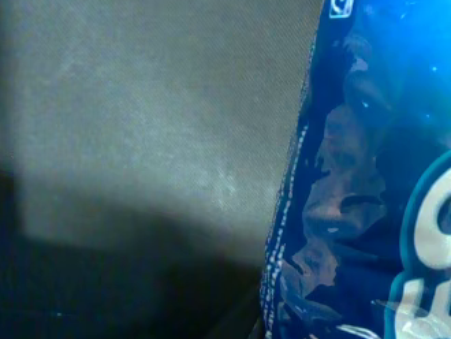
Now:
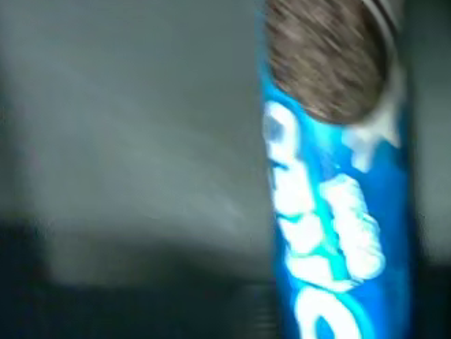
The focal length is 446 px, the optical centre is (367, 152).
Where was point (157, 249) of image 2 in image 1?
[142, 215]
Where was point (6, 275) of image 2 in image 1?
out of view
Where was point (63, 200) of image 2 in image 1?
[45, 147]
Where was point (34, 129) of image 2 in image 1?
[24, 65]
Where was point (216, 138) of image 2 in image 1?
[225, 108]
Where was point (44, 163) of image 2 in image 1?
[29, 104]
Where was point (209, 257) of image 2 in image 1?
[196, 231]
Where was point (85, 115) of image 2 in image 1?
[85, 59]
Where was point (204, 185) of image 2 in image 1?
[204, 154]
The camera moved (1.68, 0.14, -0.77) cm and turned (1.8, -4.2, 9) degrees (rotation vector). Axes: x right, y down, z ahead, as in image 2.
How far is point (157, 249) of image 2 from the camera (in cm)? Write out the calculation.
In image 1: (142, 215)
Lens distortion: small
With the camera's turn undone = (142, 215) rotated by (-1.8, 4.2, -9) degrees = (193, 258)
Disparity in x = 193 - 157 = 36 px
Pixels from centre = 193 - 367 = -174 px
Depth = (focal length * move right - pixels from centre * move ahead) / disparity = (446 * 1.68 - (-174) * (-0.77)) / 36 = (749.28 - 133.98) / 36 = 615.3 / 36 = 17.1 cm
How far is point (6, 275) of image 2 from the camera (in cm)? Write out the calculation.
In image 1: out of view, so can't triangulate
Estimated depth: about 17.1 cm
